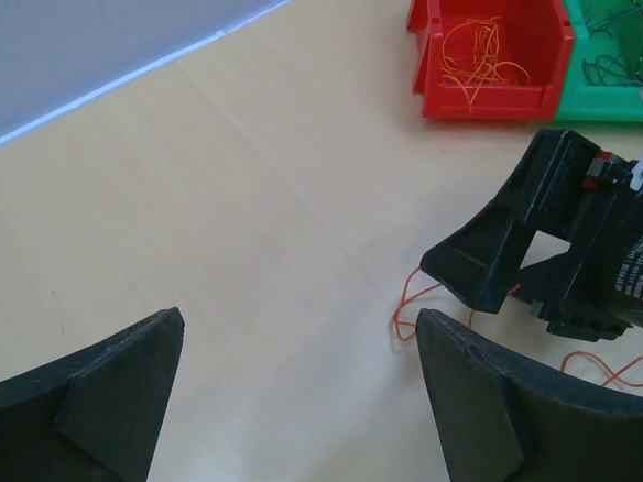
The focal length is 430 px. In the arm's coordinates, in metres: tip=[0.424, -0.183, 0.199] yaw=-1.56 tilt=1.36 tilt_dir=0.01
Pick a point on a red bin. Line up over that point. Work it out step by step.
Red bin: at (534, 28)
Spot straight below the gripper: (309, 405)
Gap right in the picture: about 0.209 m
Gap up in the picture: about 0.326 m
Picture right, in the arm's axes = (cos(yaw), sin(yaw)) = (cos(-1.56), sin(-1.56)) = (0.011, -1.000)
Picture up, in the arm's axes = (-sin(yaw), cos(yaw)) = (1.000, 0.011)
Move = gap right * picture right + gap up * picture up = 0.209 * (0.011, -1.000) + 0.326 * (1.000, 0.011) = (0.328, -0.205) m
Goal = tip + move = (0.424, -0.183) + (0.328, -0.205) = (0.752, -0.388) m
Length of the move = sqrt(0.328^2 + (-0.205)^2) = 0.387 m
Already lined up (within 0.02 m)? 0.387 >= 0.02, so no
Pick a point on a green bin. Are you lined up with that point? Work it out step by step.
Green bin: at (585, 101)
Spot straight below the gripper: (309, 405)
Gap right in the picture: about 0.245 m
Gap up in the picture: about 0.250 m
Picture right, in the arm's axes = (cos(yaw), sin(yaw)) = (cos(-1.56), sin(-1.56)) = (0.011, -1.000)
Picture up, in the arm's axes = (-sin(yaw), cos(yaw)) = (1.000, 0.011)
Move = gap right * picture right + gap up * picture up = 0.245 * (0.011, -1.000) + 0.250 * (1.000, 0.011) = (0.253, -0.242) m
Goal = tip + move = (0.424, -0.183) + (0.253, -0.242) = (0.677, -0.425) m
Length of the move = sqrt(0.253^2 + (-0.242)^2) = 0.350 m
Lined up (within 0.02 m)? 0.350 >= 0.02, so no
